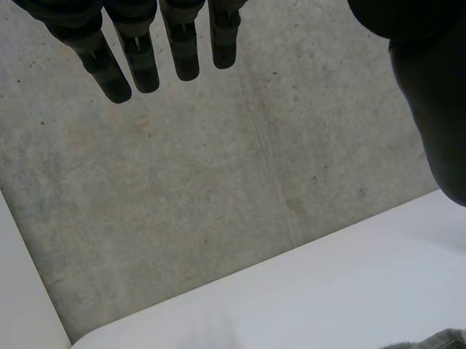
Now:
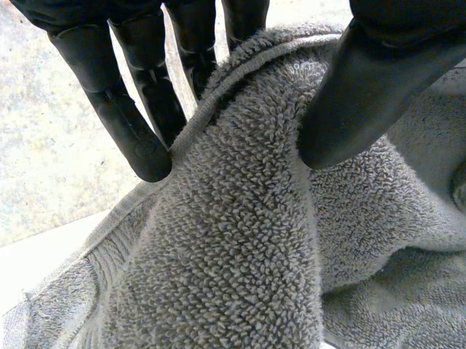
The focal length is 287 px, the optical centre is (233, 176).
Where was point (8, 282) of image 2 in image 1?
out of view
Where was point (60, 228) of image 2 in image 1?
[172, 300]
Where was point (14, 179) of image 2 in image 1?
[139, 258]
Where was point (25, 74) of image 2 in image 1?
[150, 175]
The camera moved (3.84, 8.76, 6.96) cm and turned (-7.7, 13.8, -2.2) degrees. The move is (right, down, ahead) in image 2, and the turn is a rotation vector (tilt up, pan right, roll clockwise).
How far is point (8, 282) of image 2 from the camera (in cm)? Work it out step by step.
Match in image 1: out of view, so can't triangulate
Depth ≈ 40.8 cm
